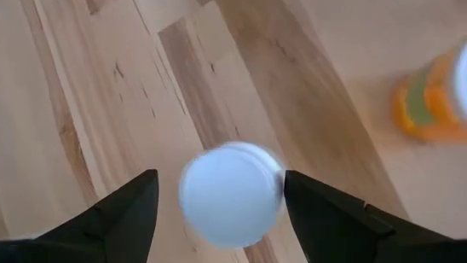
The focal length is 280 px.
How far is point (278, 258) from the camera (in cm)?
15.7
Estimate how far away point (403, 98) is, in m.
0.128
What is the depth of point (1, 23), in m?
0.239
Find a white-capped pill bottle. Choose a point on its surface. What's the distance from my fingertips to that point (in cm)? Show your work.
Where the fingertips would meet: pixel (224, 180), depth ≈ 10.9 cm
White-capped pill bottle: pixel (231, 193), depth ≈ 9.0 cm
Ahead = object depth − fingertip depth = 9.0 − 10.9 = -1.9 cm
Right of the fingertips ≈ 0.0 cm
Down from the fingertips ≈ 0.1 cm
Total distance = √(ahead² + right² + down²) = √((-1.9)² + 0.0² + 0.1²) = 1.9 cm
